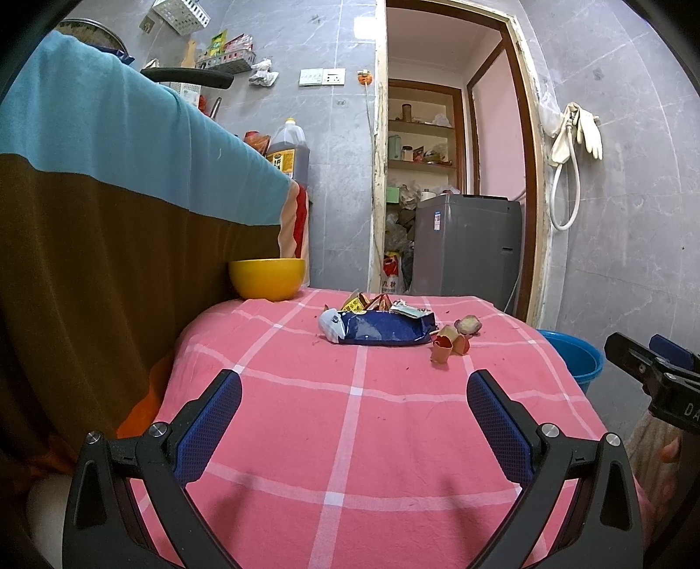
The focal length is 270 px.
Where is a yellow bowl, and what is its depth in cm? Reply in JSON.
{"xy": [267, 278], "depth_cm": 39.2}
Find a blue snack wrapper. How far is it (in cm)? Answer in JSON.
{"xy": [385, 328], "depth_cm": 27.7}
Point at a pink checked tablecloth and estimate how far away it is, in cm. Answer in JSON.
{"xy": [350, 438], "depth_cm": 15.4}
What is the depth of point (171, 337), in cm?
24.9
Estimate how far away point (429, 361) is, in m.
0.243
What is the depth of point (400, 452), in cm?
14.1
